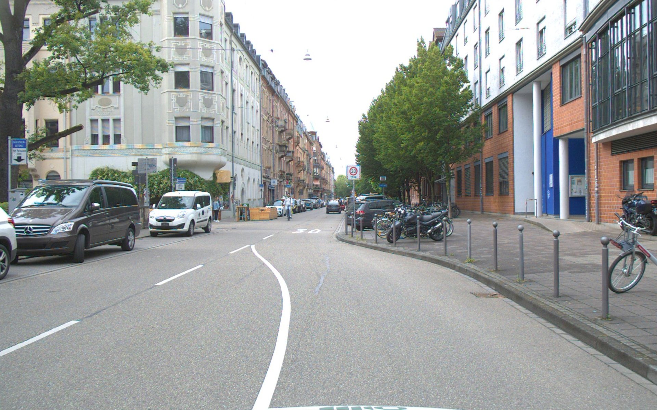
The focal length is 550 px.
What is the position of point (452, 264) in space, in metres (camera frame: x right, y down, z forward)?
(2.79, 1.41, 12.98)

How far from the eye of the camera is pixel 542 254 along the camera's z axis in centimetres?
1338

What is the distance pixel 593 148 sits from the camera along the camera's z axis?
21.8m

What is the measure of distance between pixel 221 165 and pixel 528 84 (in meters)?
22.8

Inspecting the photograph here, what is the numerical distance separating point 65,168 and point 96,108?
482 cm

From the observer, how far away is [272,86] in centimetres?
7339

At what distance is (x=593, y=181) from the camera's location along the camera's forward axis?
71.6 ft

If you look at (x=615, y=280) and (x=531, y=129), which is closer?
(x=615, y=280)

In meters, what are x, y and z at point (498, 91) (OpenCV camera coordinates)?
(10.57, -6.77, 35.57)

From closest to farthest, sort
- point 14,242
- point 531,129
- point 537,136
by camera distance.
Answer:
point 14,242 < point 537,136 < point 531,129

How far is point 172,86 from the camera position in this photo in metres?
39.8

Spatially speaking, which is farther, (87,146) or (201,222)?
(87,146)

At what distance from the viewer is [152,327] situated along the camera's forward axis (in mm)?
6911

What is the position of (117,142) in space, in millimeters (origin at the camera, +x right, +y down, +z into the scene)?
(-16160, -4203, 41300)

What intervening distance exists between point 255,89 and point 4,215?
169ft

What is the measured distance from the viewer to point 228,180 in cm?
4175

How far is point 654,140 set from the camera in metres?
17.4

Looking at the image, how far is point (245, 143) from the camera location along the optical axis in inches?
2146

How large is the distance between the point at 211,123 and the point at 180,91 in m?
3.08

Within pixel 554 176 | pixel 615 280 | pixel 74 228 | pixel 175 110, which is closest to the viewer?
pixel 615 280

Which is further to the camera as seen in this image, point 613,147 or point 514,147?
point 514,147

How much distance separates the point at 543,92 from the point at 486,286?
80.2 ft

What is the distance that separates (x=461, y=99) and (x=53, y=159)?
95.8ft
